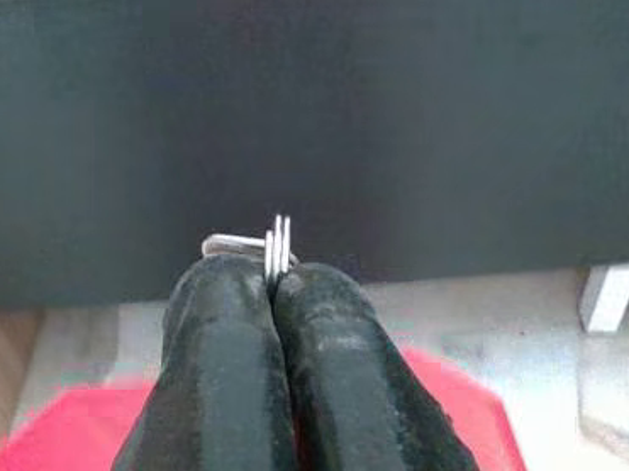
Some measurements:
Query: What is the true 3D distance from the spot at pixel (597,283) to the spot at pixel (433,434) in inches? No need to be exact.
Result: About 34 in
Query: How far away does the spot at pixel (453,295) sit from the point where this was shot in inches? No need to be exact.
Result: About 37 in
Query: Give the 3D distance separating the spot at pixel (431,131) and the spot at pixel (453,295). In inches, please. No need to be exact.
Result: About 17 in
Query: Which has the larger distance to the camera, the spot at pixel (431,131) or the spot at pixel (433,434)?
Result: The spot at pixel (431,131)
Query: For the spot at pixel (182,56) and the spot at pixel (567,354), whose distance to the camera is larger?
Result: The spot at pixel (567,354)
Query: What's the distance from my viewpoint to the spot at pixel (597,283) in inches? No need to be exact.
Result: About 34 in
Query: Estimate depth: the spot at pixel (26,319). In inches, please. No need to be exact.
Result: About 36 in
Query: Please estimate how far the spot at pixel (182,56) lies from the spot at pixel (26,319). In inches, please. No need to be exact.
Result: About 22 in
